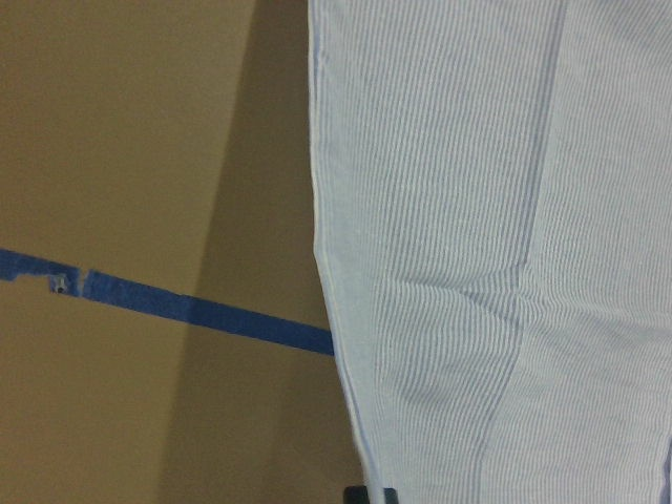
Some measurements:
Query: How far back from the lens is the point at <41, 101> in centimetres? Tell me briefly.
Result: About 16.1 centimeters from the camera.
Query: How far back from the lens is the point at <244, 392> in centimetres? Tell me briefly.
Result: About 18.9 centimeters from the camera.
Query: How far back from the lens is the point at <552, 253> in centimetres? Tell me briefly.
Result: About 23.1 centimeters from the camera.
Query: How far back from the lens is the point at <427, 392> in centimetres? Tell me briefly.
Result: About 21.1 centimeters from the camera.
